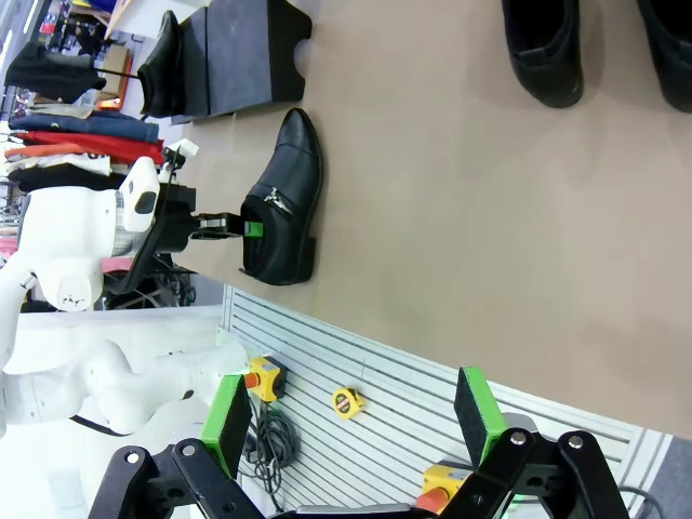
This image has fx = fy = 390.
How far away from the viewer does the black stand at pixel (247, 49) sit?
0.588 m.
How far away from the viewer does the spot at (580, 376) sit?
0.331 m.
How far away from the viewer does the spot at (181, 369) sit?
0.839 m.
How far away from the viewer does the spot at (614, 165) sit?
0.305 m.
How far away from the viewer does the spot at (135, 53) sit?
4.062 m.
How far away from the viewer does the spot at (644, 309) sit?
0.287 m.
